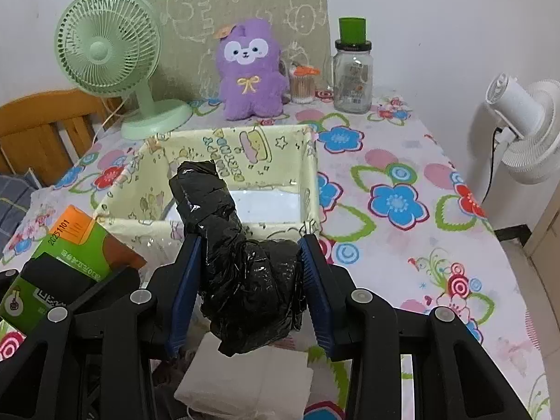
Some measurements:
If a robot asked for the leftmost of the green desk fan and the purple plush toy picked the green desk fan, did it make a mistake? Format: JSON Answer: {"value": "no"}
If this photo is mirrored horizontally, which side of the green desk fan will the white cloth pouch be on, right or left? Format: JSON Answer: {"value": "left"}
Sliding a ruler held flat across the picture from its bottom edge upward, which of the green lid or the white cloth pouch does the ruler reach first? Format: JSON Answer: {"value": "the white cloth pouch"}
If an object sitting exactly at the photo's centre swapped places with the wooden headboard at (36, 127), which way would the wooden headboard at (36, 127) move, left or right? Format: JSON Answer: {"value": "right"}
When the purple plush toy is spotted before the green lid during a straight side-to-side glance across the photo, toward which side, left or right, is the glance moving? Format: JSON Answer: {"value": "right"}
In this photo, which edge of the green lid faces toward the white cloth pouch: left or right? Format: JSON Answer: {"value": "left"}
